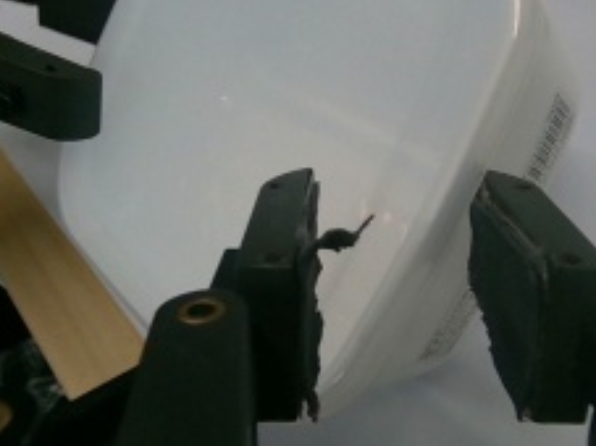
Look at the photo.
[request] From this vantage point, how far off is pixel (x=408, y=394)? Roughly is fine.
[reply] Roughly 16 cm
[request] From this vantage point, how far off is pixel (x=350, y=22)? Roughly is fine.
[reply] Roughly 14 cm
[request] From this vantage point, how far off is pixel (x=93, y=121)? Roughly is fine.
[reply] Roughly 17 cm
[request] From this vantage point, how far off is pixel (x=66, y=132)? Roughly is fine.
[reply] Roughly 16 cm
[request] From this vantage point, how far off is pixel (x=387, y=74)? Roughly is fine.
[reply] Roughly 12 cm
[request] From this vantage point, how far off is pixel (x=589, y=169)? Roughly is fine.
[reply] Roughly 16 cm
